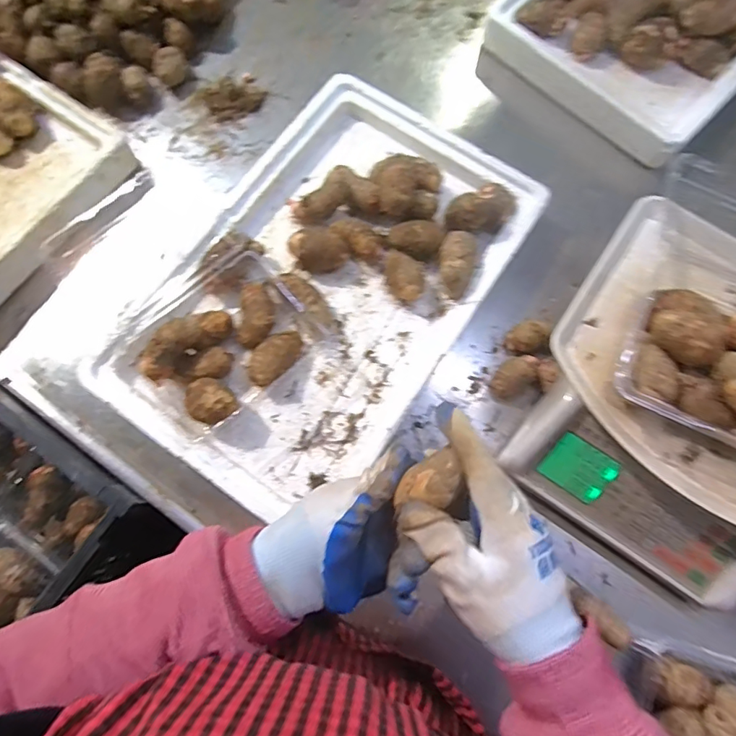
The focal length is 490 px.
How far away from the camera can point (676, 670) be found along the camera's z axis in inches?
17.93

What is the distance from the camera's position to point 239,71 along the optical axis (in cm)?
64.7

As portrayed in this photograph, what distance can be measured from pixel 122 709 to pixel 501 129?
0.694m

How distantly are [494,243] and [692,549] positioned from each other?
1.161 feet

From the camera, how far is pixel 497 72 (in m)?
0.650

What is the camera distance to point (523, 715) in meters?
0.301

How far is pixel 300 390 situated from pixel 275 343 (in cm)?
5.8

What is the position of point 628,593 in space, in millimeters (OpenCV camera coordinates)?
(259, 223, 502)

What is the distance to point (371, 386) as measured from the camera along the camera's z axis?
526 millimetres

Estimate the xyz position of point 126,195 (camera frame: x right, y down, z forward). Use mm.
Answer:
(-275, -197, 551)

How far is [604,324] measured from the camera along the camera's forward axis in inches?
17.39

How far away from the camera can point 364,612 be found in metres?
0.489

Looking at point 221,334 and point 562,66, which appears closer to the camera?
point 221,334

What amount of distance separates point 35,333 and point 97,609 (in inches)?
15.59

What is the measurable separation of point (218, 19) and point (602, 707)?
833 millimetres

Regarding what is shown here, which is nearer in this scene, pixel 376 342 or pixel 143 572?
pixel 143 572

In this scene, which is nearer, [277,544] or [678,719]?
[277,544]

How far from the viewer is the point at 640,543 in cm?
47.9

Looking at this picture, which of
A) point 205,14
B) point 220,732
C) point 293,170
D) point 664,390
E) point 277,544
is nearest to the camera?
point 220,732

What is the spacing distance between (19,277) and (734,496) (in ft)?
2.431

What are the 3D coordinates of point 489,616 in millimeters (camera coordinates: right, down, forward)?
(71, 143, 292)

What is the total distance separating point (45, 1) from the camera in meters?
0.602

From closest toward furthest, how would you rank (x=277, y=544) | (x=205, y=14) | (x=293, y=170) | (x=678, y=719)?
(x=277, y=544), (x=678, y=719), (x=293, y=170), (x=205, y=14)
